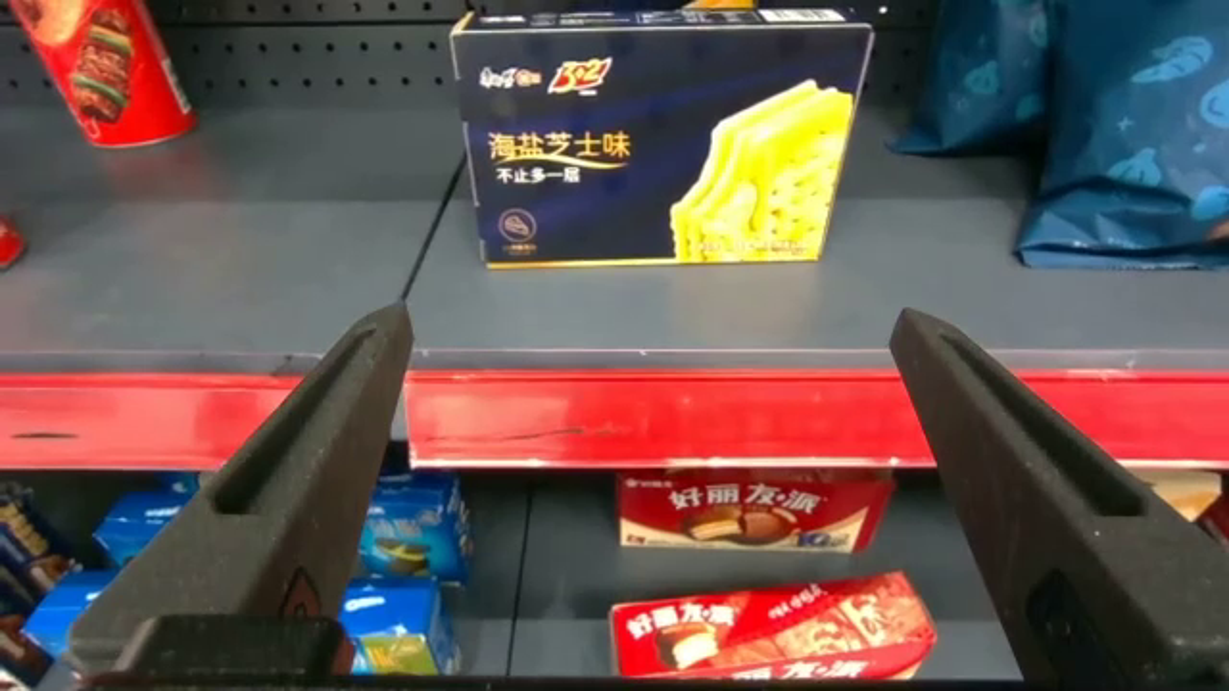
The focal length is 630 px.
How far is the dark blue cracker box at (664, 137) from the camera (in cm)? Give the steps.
Physical size ≈ 16.5 cm
Edge pixels: (467, 141), (847, 134)
Size in pixels = √((847 - 467)² + (141 - 134)²) = 380 px
Depth = focal length × physical size / size in pixels = 630 × 16.5 / 380 = 27.4 cm
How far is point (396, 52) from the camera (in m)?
0.48
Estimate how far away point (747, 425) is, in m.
0.27
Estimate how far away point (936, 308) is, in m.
0.28
